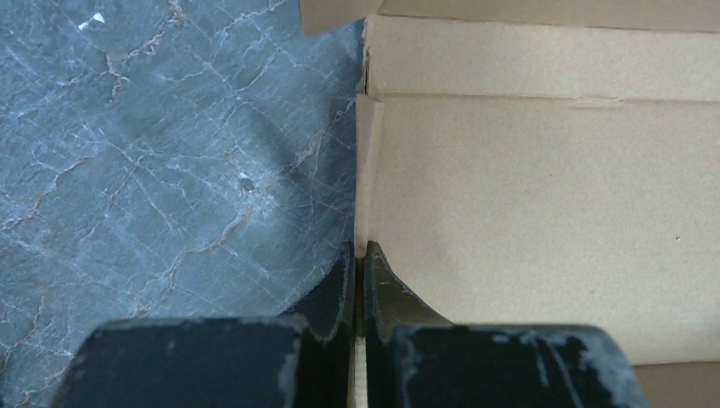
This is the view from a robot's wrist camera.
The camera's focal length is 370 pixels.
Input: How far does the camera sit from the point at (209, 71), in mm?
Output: 131
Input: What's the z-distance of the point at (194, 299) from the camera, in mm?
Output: 154
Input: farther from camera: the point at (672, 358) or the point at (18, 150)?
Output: point at (672, 358)
